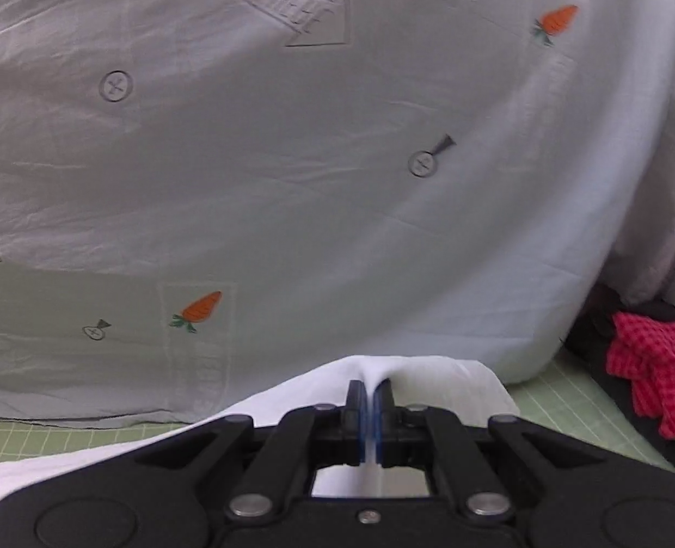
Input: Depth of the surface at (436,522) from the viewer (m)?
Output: 0.050 m from the camera.
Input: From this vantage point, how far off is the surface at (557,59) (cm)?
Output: The camera is 33.2 cm from the surface at (557,59).
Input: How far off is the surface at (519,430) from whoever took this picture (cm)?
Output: 7.8 cm from the camera.
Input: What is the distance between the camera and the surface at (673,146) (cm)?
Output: Estimated at 37.2 cm.
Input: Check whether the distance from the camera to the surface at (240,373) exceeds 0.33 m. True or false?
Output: true
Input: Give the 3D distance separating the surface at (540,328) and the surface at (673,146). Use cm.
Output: Close to 31.3 cm.
